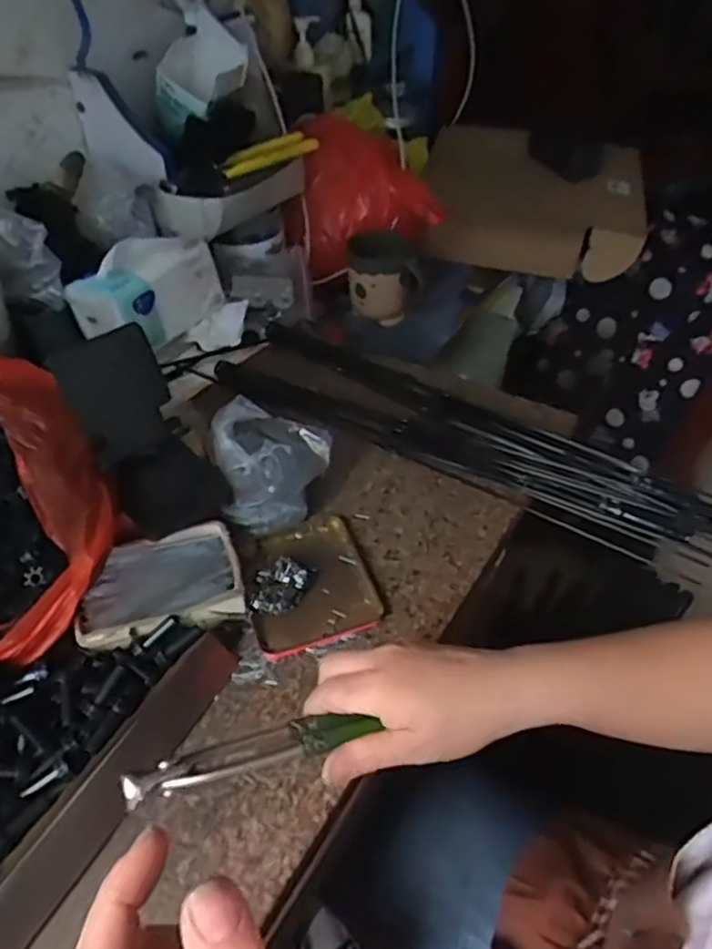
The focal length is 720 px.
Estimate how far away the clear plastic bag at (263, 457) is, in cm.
64.8
